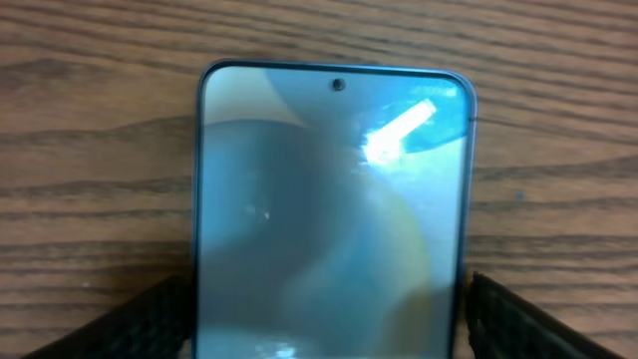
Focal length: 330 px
Seen from the wrist camera, the phone at x=335, y=144 is offset from the fingertips by 5 millimetres to the right.
For pointing at the phone at x=335, y=144, the required shift in the wrist image is up.
The phone at x=335, y=144 lies ahead of the gripper tips, along the gripper axis, by 11 millimetres.
